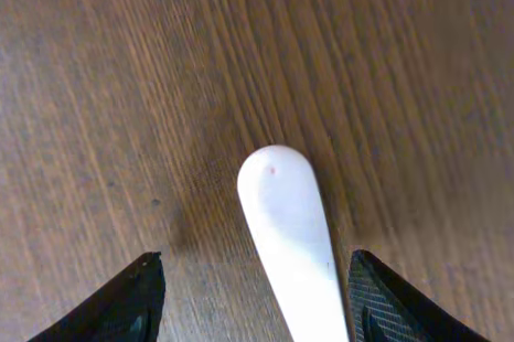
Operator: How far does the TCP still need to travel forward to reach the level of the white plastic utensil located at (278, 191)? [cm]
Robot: 1.7 cm.
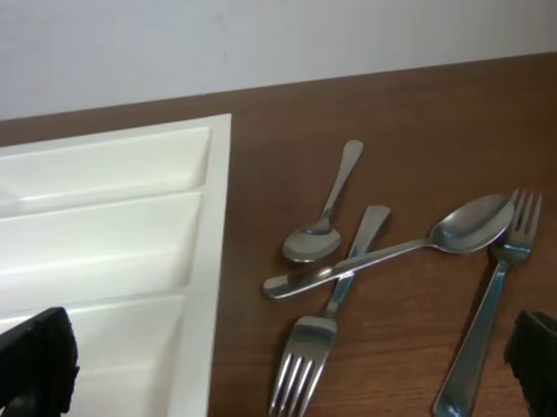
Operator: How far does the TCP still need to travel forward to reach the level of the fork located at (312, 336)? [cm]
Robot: 13.4 cm.
